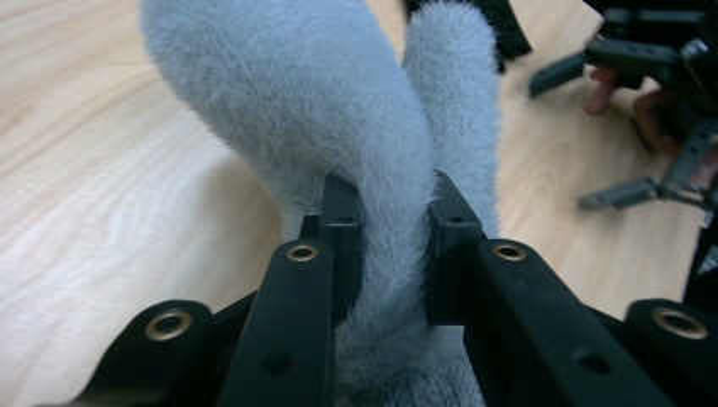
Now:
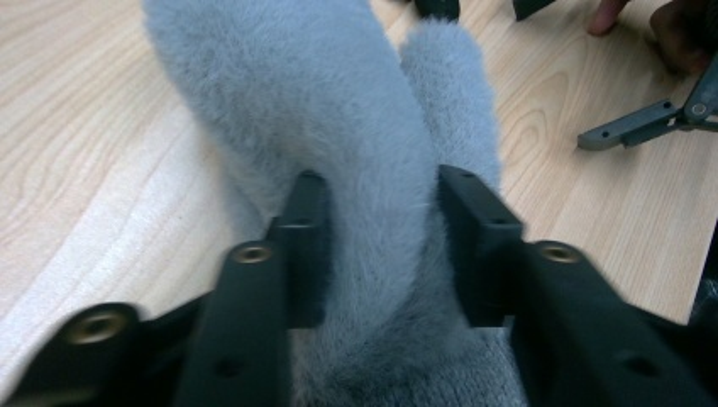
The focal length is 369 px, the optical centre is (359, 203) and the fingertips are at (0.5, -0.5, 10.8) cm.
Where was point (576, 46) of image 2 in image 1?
[575, 122]
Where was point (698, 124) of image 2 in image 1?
[672, 197]
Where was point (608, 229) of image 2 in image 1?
[602, 276]
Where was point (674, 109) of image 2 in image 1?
[654, 183]
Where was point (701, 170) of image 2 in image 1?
[675, 232]
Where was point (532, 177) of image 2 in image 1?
[542, 228]
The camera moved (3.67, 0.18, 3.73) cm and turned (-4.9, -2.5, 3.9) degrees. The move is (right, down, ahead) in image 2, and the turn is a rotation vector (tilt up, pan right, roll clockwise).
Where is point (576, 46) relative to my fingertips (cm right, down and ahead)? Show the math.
Same point in image 1: (575, 122)
Lens distortion: small
Without the rotation = (575, 122) rotated by (4.9, 2.5, -3.9) degrees = (596, 69)
Parallax in y = 69 - 46 = 23 px
Pixels from centre = 69 - 203 = -134 px
Depth = (focal length × move down - pixels from centre × move ahead) / parallax = (369 × 0.18 - (-134) × 3.73) / 23 = (66.42 - (-499.82)) / 23 = 566.24 / 23 = 24.6 cm
Right of the camera ≈ 14.7 cm
Down from the camera ≈ -10.6 cm
From the fingertips = (right, down, depth) - fingertips = (14.7, -10.6, 24.6) - (0.5, -0.5, 10.8) = (14.2, -10.1, 13.8) cm
Would closing now pinch that exact spot? no
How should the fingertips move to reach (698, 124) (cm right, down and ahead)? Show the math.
Same point in image 1: (672, 197)
Lens distortion: small
Without the rotation = (672, 197) rotated by (4.9, 2.5, -3.9) degrees = (701, 142)
Parallax in y = 142 - 124 = 18 px
Pixels from centre = 142 - 203 = -61 px
Depth = (focal length × move down - pixels from centre × move ahead) / parallax = (369 × 0.18 - (-61) × 3.73) / 18 = (66.42 - (-227.53)) / 18 = 293.95 / 18 = 16.3 cm
Right of the camera = (x - centre x) × depth / focal length = (698 - 359) × 16.3 / 369 = 15.0 cm
Down from the camera = (y - centre y) × depth / focal length = (124 - 203) × 16.3 / 369 = -3.5 cm
From the fingertips = (right, down, depth) - fingertips = (15.0, -3.5, 16.3) - (0.5, -0.5, 10.8) = (14.5, -3.0, 5.5) cm
Would closing now pinch that exact spot? no
